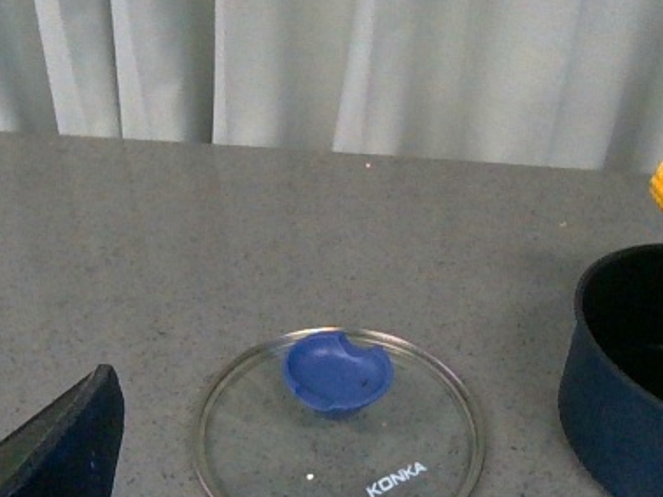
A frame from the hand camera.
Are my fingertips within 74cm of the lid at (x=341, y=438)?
yep

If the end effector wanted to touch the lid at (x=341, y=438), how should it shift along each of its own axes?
left: 0.2cm, down: 23.0cm, forward: 22.0cm

